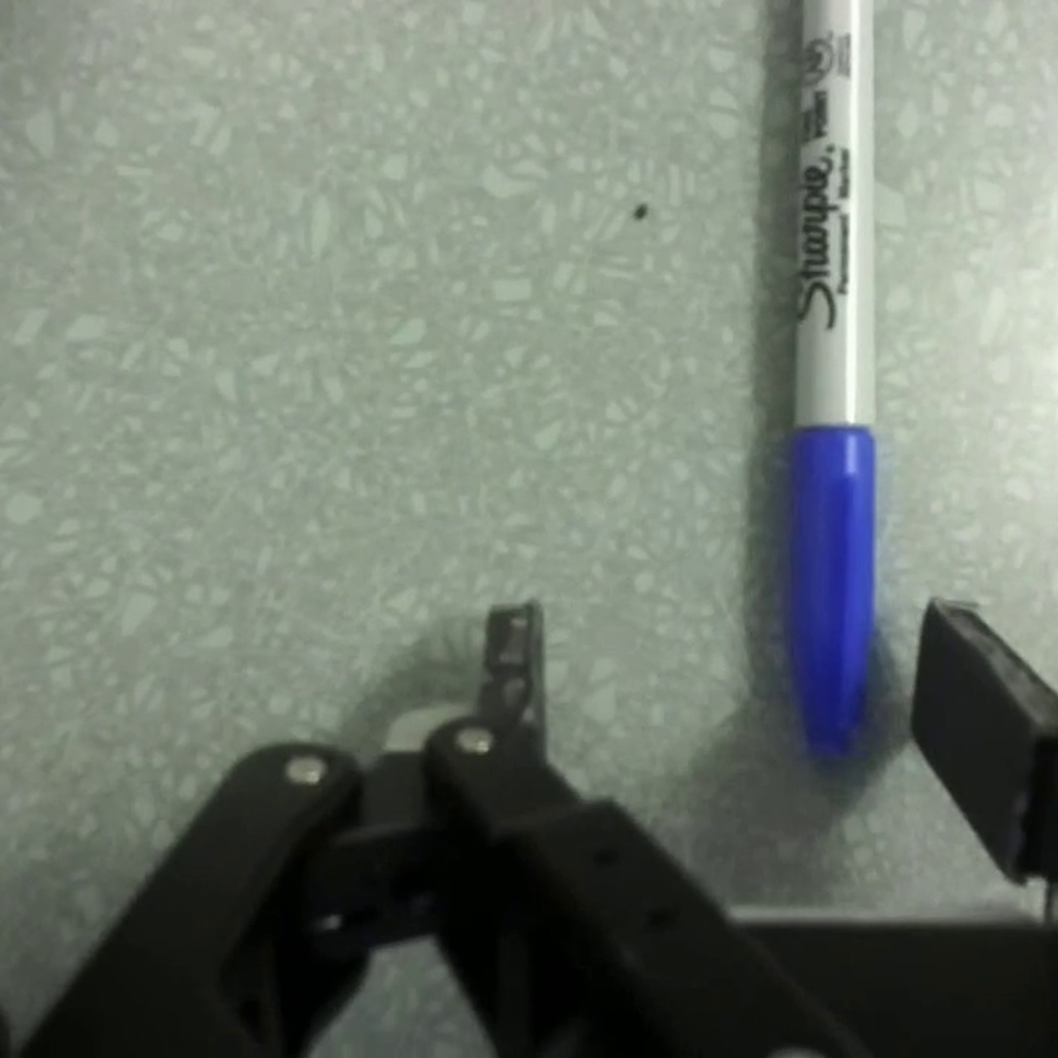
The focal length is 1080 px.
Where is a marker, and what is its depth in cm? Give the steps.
Location: (832, 450)
Endpoints: (797, 376), (873, 378)
Size in the image = √((873 − 797)² + (378 − 376)²) = 76 px
Physical size ≈ 1.2 cm
Depth = focal length × physical size / size in the image = 1080 × 1.2 / 76 = 17.1 cm
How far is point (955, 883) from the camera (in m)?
0.175
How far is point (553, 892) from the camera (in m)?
0.091
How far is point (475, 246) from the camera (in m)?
0.181
